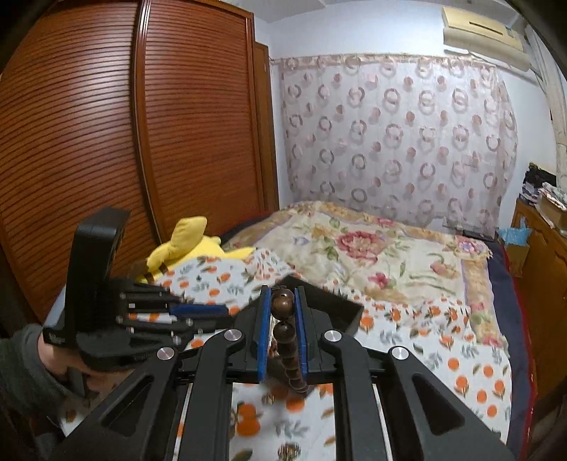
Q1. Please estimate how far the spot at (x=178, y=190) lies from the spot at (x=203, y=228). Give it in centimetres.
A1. My estimate is 32.7 centimetres.

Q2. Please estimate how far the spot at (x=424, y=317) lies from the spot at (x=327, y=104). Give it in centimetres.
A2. My estimate is 193.5 centimetres.

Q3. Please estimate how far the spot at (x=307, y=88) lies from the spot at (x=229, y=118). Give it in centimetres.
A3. My estimate is 122.4 centimetres.

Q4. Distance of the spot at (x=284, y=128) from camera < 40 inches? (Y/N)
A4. N

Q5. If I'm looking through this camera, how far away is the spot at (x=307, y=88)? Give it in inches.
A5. Maybe 69.0 inches.

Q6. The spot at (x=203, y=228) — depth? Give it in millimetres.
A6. Approximately 687 millimetres.

